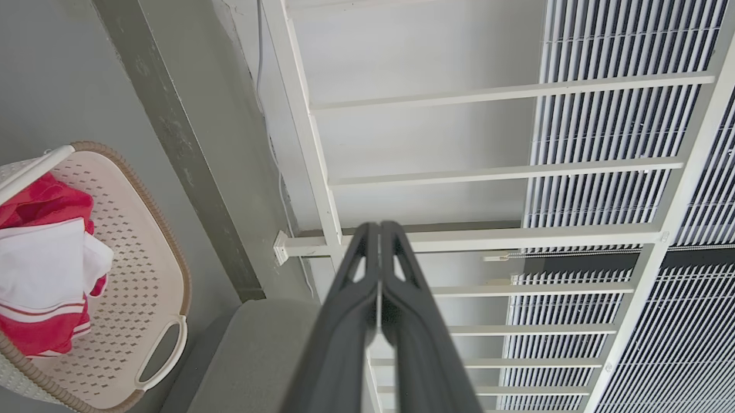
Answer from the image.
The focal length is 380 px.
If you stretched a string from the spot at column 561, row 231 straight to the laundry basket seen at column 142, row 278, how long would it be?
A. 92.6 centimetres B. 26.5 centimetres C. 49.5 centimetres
A
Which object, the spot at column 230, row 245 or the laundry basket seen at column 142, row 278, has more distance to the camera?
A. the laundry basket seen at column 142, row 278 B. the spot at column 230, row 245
B
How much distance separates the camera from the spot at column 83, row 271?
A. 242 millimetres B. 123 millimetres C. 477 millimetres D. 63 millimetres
C
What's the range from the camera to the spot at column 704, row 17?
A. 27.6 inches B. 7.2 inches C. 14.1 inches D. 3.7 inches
A
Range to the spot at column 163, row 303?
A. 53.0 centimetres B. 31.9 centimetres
A
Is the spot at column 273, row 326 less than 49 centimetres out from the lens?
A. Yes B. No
B
